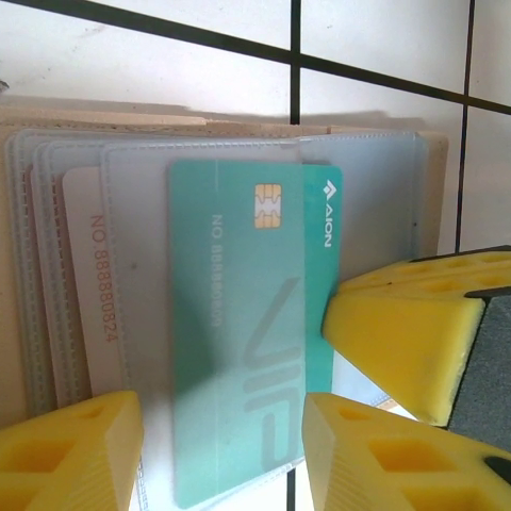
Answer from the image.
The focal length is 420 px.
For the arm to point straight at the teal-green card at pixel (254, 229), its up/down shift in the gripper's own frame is 1.3 in up.
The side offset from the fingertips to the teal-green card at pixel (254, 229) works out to 0.3 in right.
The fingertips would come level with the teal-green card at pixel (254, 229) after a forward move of 1.1 in.
